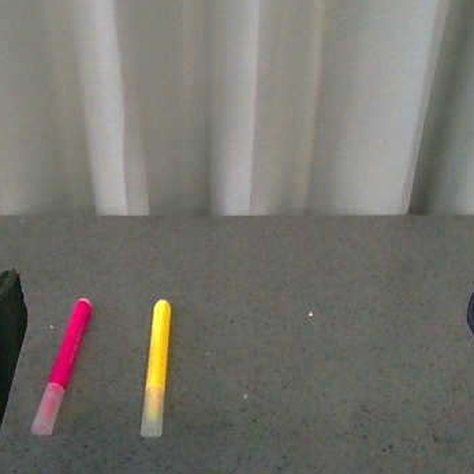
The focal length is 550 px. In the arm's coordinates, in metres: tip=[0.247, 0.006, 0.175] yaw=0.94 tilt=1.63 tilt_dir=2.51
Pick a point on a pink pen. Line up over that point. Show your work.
Pink pen: pixel (64, 364)
Where the gripper would land: below the picture
Error right in the picture: about -0.122 m
Error up in the picture: about 0.243 m
Picture right, in the arm's axes = (cos(yaw), sin(yaw)) = (cos(0.94), sin(0.94)) = (0.590, 0.808)
Picture up, in the arm's axes = (-sin(yaw), cos(yaw)) = (-0.808, 0.590)
Move = error right * picture right + error up * picture up = -0.122 * (0.590, 0.808) + 0.243 * (-0.808, 0.590) = (-0.268, 0.045) m
New position = tip + move = (0.247, 0.006) + (-0.268, 0.045) = (-0.021, 0.051) m
Length of the move = sqrt((-0.268)^2 + 0.045^2) = 0.272 m
Already lined up (within 0.02 m)? 0.272 >= 0.02, so no
